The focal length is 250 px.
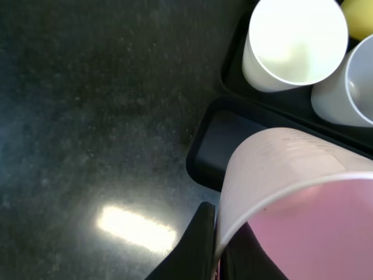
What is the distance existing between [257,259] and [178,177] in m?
0.210

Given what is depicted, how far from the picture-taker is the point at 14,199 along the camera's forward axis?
0.270 meters

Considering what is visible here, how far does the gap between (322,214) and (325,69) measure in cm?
11.6

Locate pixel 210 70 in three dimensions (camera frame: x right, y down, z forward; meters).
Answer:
(0.026, -0.076, 0.273)

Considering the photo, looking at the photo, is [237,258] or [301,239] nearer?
[237,258]

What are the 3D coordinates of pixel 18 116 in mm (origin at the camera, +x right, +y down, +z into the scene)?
(-175, -25, 275)

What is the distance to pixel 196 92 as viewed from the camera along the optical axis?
0.893 feet

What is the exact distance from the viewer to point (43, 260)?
0.872 ft

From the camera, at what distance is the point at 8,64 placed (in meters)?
0.278

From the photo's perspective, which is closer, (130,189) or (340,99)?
(340,99)

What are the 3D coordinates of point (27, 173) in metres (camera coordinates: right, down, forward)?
(-0.164, 0.035, 0.271)

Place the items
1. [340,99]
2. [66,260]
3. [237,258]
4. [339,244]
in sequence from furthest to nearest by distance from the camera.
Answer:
[66,260], [340,99], [339,244], [237,258]

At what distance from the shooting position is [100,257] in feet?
0.869

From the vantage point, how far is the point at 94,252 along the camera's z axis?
0.871 feet

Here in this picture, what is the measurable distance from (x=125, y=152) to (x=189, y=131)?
0.071m

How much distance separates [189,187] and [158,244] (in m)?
0.068

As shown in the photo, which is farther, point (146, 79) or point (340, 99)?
point (146, 79)

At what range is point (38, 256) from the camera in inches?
10.47

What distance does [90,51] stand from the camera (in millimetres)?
277

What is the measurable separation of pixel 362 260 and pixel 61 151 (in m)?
0.270

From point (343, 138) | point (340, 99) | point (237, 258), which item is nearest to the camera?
point (237, 258)

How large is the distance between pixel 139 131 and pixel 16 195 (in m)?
0.141

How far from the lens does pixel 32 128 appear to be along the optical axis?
0.899 feet
